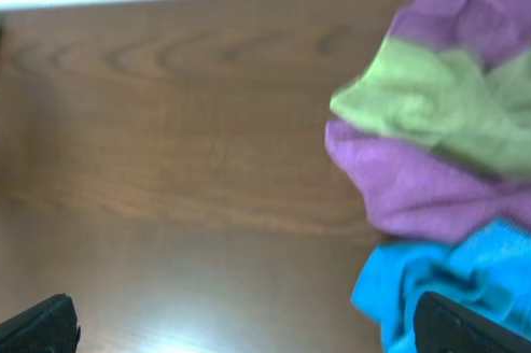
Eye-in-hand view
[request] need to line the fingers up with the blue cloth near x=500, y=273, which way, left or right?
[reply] Right.
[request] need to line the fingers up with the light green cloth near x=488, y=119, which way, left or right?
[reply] Right.
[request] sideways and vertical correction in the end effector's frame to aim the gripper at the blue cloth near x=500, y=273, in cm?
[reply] Right: 25.5 cm and down: 14.4 cm.
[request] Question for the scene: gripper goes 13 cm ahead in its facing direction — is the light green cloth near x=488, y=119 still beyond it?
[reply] Yes.
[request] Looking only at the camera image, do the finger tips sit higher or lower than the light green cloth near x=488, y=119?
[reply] Lower.
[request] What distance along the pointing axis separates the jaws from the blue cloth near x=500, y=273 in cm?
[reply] 20.6 cm.
